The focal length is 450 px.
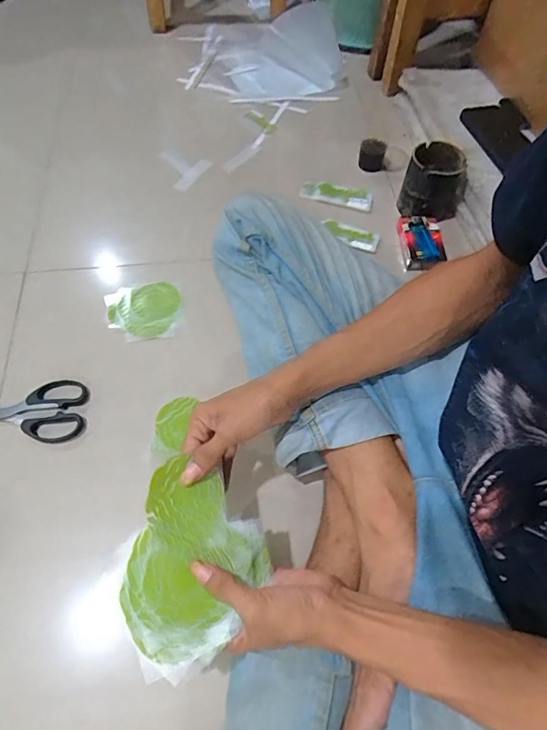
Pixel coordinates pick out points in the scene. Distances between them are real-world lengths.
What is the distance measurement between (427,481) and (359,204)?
0.523 metres

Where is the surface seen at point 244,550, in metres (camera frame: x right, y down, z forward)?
(-0.026, 0.167, 0.401)

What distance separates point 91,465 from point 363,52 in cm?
109.7

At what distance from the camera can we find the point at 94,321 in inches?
24.39

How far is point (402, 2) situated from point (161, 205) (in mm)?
615

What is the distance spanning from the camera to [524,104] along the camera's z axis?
0.794 metres

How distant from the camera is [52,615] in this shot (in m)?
0.465

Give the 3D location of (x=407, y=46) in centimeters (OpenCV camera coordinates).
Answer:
(27.5, -65.5, 91.8)

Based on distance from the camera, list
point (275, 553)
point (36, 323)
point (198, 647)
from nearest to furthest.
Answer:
1. point (198, 647)
2. point (275, 553)
3. point (36, 323)

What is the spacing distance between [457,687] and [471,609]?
0.069 meters

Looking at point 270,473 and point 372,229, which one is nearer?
point 270,473

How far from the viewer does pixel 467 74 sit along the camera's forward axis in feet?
2.892

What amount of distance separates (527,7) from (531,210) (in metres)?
0.640

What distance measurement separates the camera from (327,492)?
48.5 cm

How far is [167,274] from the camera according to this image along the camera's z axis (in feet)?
2.216

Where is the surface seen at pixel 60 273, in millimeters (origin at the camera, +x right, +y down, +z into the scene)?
(-320, -138, 671)

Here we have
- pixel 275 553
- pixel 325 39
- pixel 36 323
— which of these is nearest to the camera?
pixel 275 553

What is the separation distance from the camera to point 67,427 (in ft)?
1.781

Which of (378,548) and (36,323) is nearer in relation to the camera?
(378,548)

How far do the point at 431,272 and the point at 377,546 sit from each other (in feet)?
0.886

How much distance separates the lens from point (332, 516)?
18.16 inches

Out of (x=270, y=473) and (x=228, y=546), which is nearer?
(x=228, y=546)

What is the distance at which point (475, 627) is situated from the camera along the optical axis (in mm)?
336
